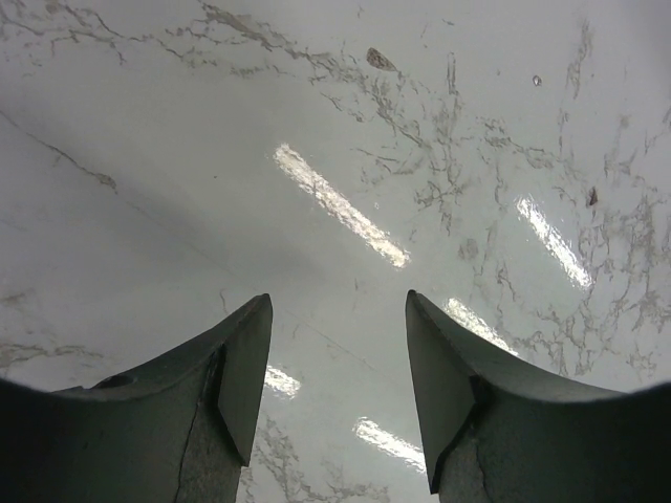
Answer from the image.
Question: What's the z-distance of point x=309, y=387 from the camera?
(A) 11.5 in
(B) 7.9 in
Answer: (B)

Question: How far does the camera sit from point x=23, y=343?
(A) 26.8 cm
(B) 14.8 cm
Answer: (B)

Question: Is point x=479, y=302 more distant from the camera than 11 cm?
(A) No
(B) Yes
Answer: (B)

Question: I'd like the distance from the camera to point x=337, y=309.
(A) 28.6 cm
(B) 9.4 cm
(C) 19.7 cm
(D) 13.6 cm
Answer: (C)

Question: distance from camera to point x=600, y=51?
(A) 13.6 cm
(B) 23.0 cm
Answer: (B)

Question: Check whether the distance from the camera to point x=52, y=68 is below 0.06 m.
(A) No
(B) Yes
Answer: (A)

